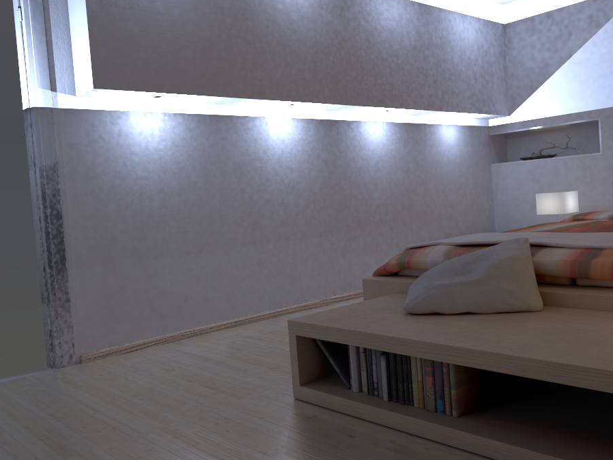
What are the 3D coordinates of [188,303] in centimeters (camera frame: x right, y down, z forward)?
(-69, 43, 356)

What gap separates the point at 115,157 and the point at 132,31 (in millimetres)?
665

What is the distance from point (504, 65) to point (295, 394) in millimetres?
4220

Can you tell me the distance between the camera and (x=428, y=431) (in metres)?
1.84

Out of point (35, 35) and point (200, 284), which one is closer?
point (35, 35)

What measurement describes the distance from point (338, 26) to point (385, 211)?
1.44m

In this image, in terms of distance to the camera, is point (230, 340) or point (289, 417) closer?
point (289, 417)

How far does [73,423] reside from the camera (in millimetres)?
2247

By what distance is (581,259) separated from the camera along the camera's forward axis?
86.5 inches

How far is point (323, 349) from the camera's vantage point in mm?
2289

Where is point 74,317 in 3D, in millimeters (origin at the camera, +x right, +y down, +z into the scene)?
(-1187, 449, 3123)

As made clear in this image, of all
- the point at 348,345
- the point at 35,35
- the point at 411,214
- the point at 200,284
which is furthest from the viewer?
the point at 411,214

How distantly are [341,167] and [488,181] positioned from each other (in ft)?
6.32

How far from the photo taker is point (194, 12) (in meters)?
3.35

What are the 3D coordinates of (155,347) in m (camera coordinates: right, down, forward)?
(-0.83, 0.65, 3.36)

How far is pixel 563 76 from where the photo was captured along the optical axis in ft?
16.7

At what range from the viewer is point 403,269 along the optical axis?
2.82m

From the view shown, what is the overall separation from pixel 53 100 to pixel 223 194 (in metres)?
1.10

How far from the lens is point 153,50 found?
318 cm

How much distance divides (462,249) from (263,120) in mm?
1790

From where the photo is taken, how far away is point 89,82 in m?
3.00

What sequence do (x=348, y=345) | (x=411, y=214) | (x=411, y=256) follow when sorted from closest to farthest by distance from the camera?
(x=348, y=345) < (x=411, y=256) < (x=411, y=214)
